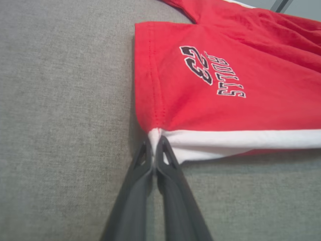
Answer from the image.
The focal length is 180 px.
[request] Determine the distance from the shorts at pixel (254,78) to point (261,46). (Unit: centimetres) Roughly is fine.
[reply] ~7 centimeters
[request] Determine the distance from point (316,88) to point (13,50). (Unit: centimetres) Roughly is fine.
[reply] ~29 centimeters
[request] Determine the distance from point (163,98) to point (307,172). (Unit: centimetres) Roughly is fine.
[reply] ~15 centimeters
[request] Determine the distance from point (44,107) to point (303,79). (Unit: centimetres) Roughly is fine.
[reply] ~25 centimeters
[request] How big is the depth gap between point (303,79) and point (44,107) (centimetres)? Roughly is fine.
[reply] 8 centimeters behind.
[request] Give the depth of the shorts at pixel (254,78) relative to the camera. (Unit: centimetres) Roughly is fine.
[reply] Maybe 18 centimeters.
